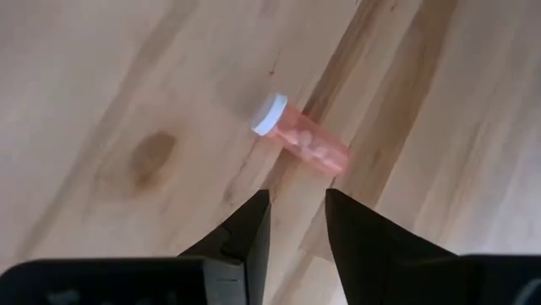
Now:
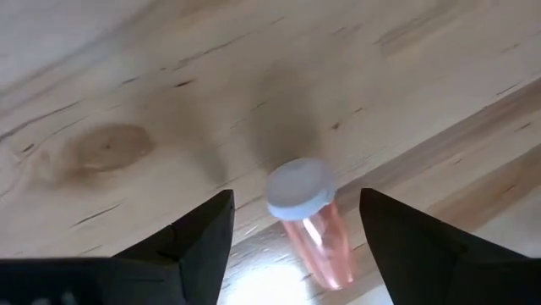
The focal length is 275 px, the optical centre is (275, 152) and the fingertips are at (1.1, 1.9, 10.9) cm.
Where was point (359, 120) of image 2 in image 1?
[283, 61]
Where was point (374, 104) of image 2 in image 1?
[285, 48]
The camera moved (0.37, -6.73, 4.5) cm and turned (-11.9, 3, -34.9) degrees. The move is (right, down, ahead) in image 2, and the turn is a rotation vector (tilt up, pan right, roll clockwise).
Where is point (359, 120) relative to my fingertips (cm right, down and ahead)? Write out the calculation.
In image 1: (283, 61)
Lens distortion: small
With the camera's turn undone = (283, 61) rotated by (11.9, -3, 34.9) degrees = (342, 16)
Parallax in y = 16 - 120 = -104 px
Pixels from centre = 16 - 152 = -136 px
Depth = (focal length * move down - pixels from centre * move ahead) / parallax = (275 * (-6.73) - (-136) * 4.5) / (-104) = (-1850.75 - (-612)) / (-104) = -1238.75 / (-104) = 11.9 cm
Right of the camera = (x - centre x) * depth / focal length = (359 - 275) * 11.9 / 275 = 3.6 cm
Down from the camera = (y - centre y) * depth / focal length = (120 - 152) * 11.9 / 275 = -1.4 cm
Offset = (right, down, depth) - fingertips = (3.6, -1.4, 11.9) - (1.1, 1.9, 10.9) = (2.5, -3.3, 1.0) cm
Would the fingertips close on that exact spot? no
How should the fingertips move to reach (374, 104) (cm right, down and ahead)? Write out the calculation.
In image 1: (285, 48)
Lens distortion: small
With the camera's turn undone = (285, 48) rotated by (11.9, -3, 34.9) degrees = (353, 4)
Parallax in y = 4 - 104 = -100 px
Pixels from centre = 4 - 152 = -148 px
Depth = (focal length * move down - pixels from centre * move ahead) / parallax = (275 * (-6.73) - (-148) * 4.5) / (-100) = (-1850.75 - (-666)) / (-100) = -1184.75 / (-100) = 11.8 cm
Right of the camera = (x - centre x) * depth / focal length = (374 - 275) * 11.8 / 275 = 4.2 cm
Down from the camera = (y - centre y) * depth / focal length = (104 - 152) * 11.8 / 275 = -2.1 cm
Offset = (right, down, depth) - fingertips = (4.2, -2.1, 11.8) - (1.1, 1.9, 10.9) = (3.1, -4.0, 0.9) cm
Would the fingertips close on that exact spot? no
